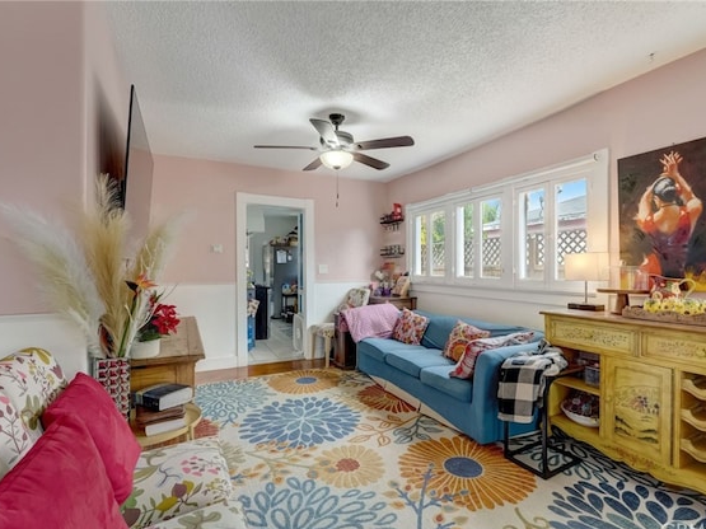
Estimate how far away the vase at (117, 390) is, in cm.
162.2
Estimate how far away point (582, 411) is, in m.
2.59
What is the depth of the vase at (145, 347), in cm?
186.8
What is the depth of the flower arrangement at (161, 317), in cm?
185.9
